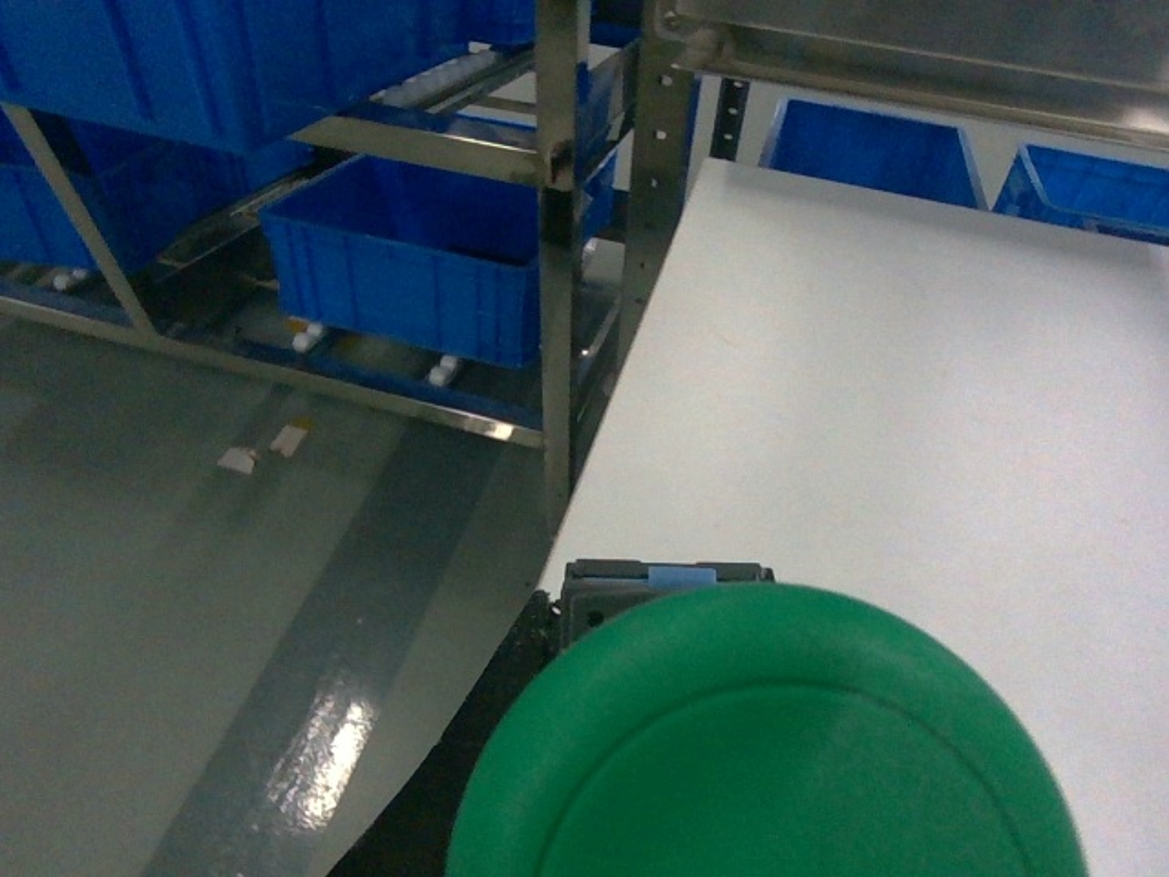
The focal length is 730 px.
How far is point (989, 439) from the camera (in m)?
0.404
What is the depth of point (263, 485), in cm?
127.9
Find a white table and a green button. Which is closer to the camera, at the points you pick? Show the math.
White table: pixel (877, 401), depth ≈ 41.9 cm
Green button: pixel (779, 739), depth ≈ 7.0 cm
Comparison: 7.0 < 41.9
Closer: green button
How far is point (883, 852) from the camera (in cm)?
6.4
